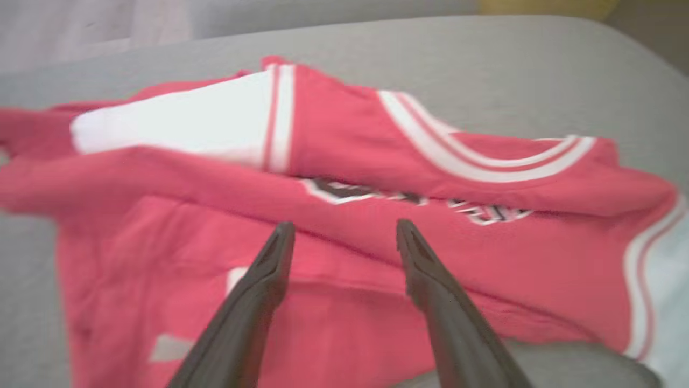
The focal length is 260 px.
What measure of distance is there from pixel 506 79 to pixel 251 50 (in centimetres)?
24.9

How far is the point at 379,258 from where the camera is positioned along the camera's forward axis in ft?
0.495

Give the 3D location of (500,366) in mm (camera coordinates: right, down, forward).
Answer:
(33, 34, 53)

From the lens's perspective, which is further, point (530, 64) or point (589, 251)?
point (530, 64)

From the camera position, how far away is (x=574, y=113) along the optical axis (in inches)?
9.32

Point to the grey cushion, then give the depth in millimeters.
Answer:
(511, 54), 277 millimeters

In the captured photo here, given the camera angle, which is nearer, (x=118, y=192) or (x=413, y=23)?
(x=118, y=192)

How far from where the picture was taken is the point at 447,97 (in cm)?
22.6

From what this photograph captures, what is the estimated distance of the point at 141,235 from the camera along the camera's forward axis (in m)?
0.139

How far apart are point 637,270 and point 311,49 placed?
1.004 feet

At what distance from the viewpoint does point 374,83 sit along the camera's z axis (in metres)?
0.229

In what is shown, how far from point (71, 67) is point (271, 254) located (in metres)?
0.314

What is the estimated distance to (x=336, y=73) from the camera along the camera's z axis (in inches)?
9.20

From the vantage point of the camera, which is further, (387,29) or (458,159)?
(387,29)

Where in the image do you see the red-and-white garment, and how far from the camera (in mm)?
[377, 161], 159 mm

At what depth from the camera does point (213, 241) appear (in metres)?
0.146

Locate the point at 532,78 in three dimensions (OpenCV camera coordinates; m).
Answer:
(0.188, -0.127, 0.256)

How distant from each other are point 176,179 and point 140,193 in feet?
0.079

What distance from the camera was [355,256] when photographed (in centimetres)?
15.2
